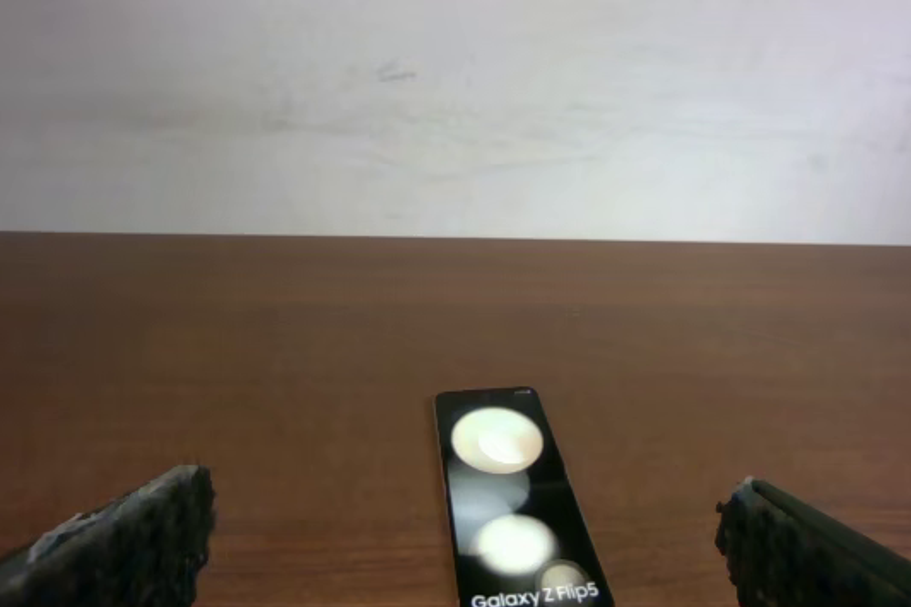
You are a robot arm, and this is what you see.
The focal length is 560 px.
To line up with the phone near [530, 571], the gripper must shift right.
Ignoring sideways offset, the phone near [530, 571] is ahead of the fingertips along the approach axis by 0.110 metres.
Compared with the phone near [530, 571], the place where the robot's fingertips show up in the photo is higher.
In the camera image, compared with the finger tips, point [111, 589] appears lower.
